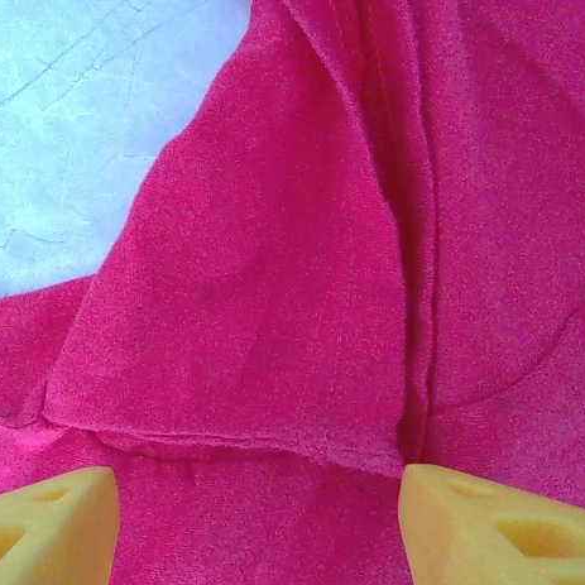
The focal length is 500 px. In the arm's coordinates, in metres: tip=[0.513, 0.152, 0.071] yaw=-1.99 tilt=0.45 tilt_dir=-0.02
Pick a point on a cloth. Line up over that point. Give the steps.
Cloth: pixel (385, 262)
Where the gripper would land: (283, 432)
Offset right in the picture ≈ 0.026 m
Offset up in the picture ≈ 0.043 m
Picture right, in the arm's axes = (cos(yaw), sin(yaw)) = (cos(-1.99), sin(-1.99)) = (-0.407, -0.913)
Picture up, in the arm's axes = (-sin(yaw), cos(yaw)) = (0.913, -0.407)
Move = offset right × picture right + offset up × picture up = 0.026 × (-0.407, -0.913) + 0.043 × (0.913, -0.407) = (0.029, -0.041) m
Target = tip + move = (0.513, 0.152) + (0.029, -0.041) = (0.542, 0.111) m
Length of the move = √(0.029² + (-0.041)²) = 0.050 m
Already lined up (within 0.02 m)? 0.050 ≥ 0.02, so no
